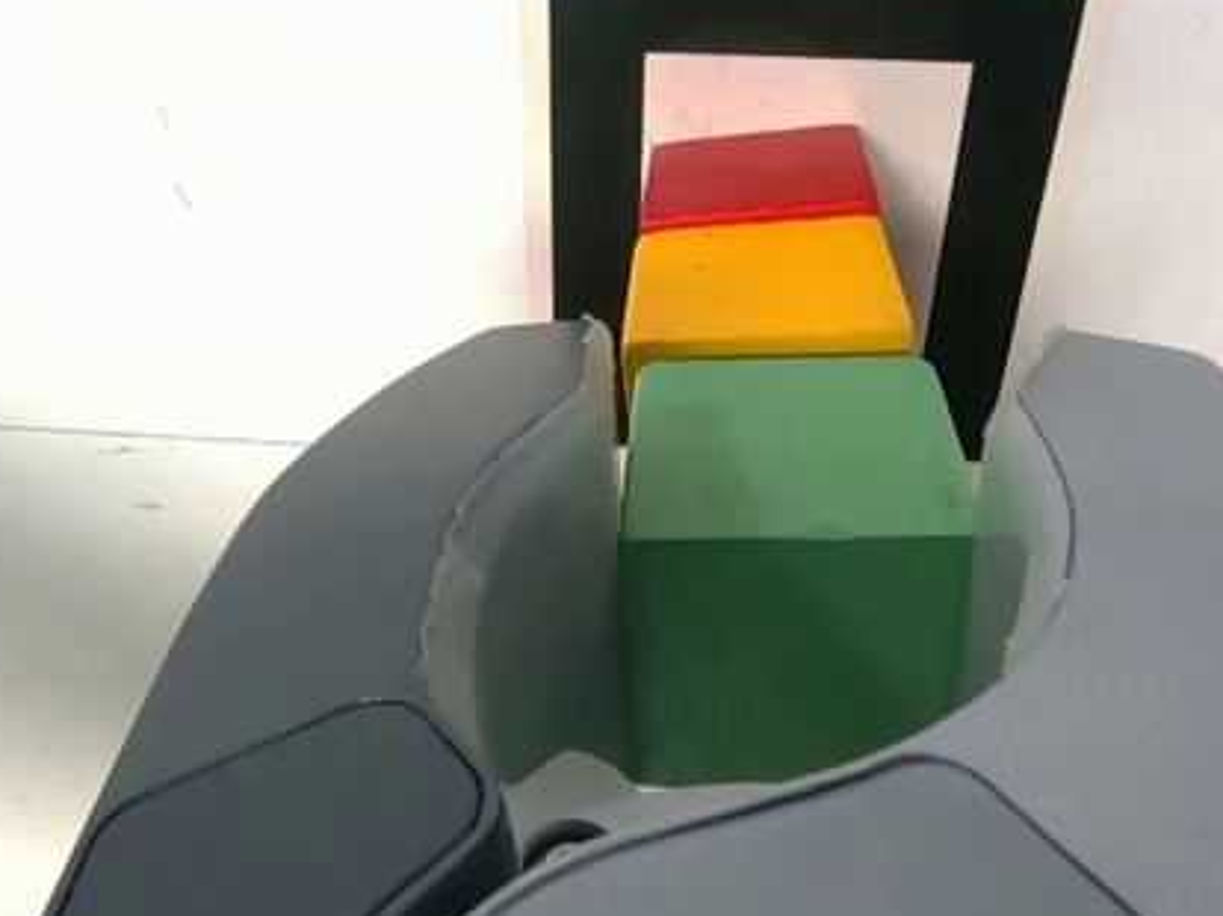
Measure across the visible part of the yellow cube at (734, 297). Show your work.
Actual span ~ 4.0 cm
Edges: (626, 310), (896, 278)
Span in pixels = sqrt((896 - 626)**2 + (310 - 278)**2) = 272 px
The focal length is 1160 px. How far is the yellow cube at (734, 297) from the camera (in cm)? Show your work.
Depth = focal length * actual span / span in pixels = 1160 * 4.0 / 272 = 17.1 cm
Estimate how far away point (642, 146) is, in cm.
22.4
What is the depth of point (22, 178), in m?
0.237
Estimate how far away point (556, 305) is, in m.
0.245
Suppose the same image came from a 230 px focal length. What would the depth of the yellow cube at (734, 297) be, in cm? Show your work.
Depth = focal length * actual span / span in pixels = 230 * 4.0 / 272 = 3.4 cm
